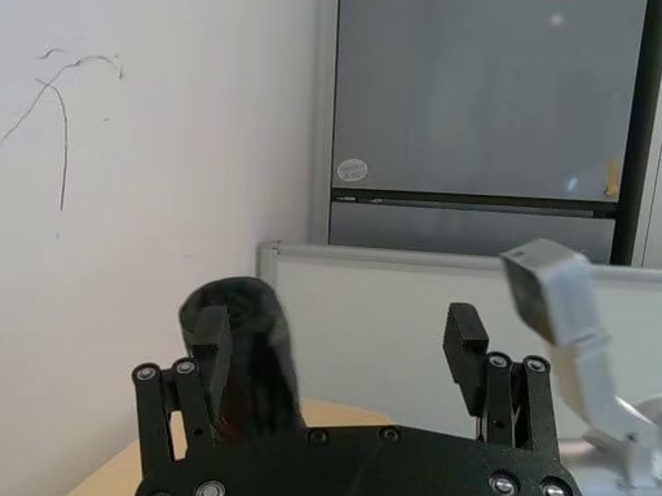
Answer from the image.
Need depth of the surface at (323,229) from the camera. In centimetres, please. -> It's 135 centimetres away.
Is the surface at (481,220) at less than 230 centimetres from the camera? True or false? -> True
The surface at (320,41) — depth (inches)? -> Maybe 47 inches.
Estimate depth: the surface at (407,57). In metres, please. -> Its depth is about 1.24 metres.
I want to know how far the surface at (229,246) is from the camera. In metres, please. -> The depth is 0.82 metres.
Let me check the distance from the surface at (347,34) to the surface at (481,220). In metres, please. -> ~0.56 metres
